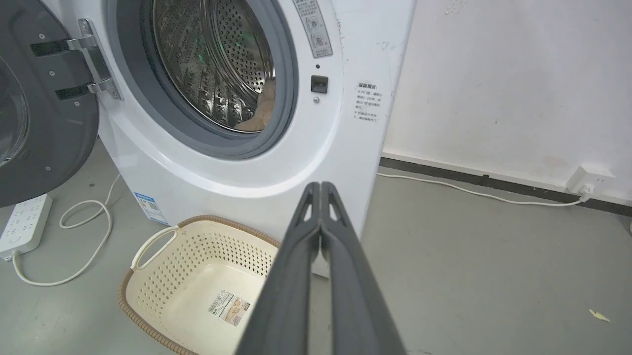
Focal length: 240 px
[request] Depth reading at point (x=177, y=89)?
[reply] 50.8 centimeters, roughly.
[request] How far from the camera would you say point (x=573, y=201) is?
[reply] Roughly 78.6 centimeters.
[request] Does point (x=515, y=226) or point (x=214, y=175) sit farther from the camera?
[reply] Point (x=515, y=226) sits farther back.
[request] From the camera's point of view, is point (x=377, y=34) or point (x=523, y=241) farther away?
[reply] Looks like point (x=523, y=241).
[request] What's the camera's distance to point (x=570, y=266)?
[reply] Maybe 63.7 centimeters.
[request] Report the point-to-point distance between point (x=177, y=89) and point (x=573, y=201).
[reply] I'd say 125.2 centimeters.
